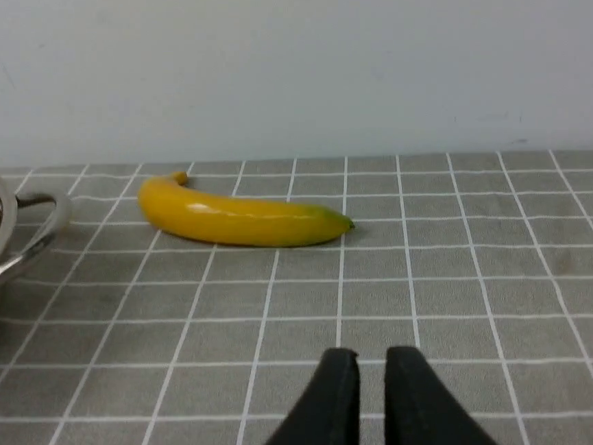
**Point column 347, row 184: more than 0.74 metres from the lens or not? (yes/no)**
no

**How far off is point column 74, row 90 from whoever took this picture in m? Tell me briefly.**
That's 0.579 metres.

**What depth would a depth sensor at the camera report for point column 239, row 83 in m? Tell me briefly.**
Looks like 0.561 metres.

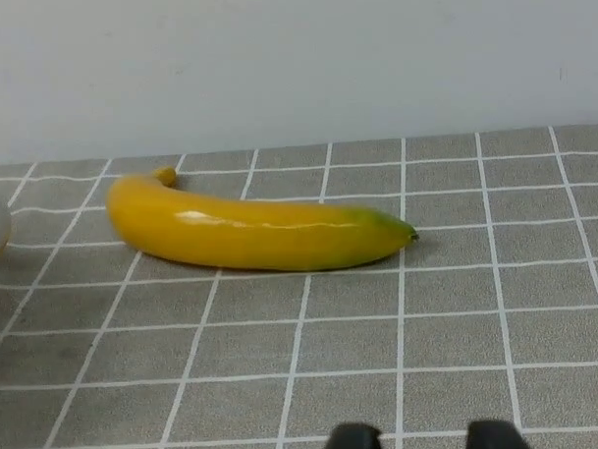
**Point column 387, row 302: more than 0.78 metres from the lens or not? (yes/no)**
no

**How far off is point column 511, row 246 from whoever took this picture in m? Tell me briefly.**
That's 0.458 metres.

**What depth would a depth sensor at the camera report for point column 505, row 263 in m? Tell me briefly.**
Looks like 0.445 metres.

